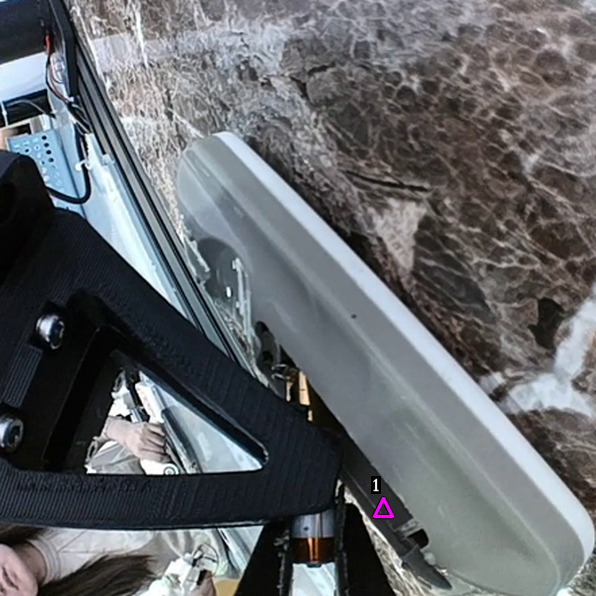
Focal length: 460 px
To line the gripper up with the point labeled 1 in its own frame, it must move 8 mm up.
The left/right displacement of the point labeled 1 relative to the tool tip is 14 mm right.
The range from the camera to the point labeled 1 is 88 mm.
